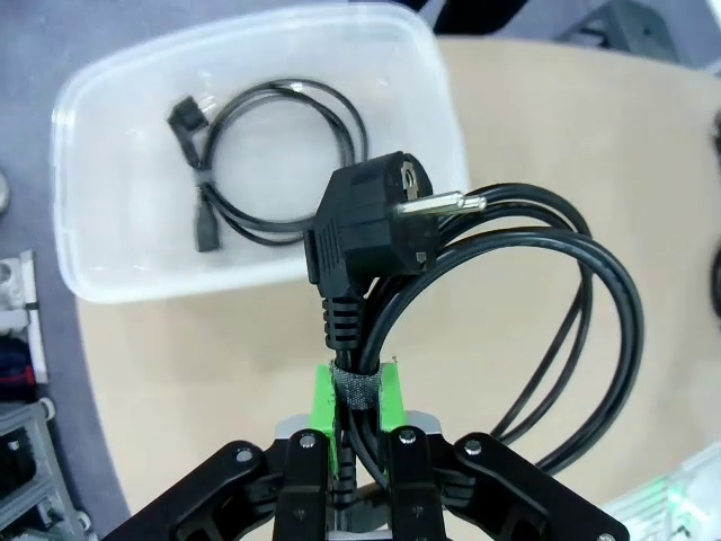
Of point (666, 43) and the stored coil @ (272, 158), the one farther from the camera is point (666, 43).
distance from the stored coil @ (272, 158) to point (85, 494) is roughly 165.4cm
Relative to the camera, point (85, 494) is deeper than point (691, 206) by 78.2cm.
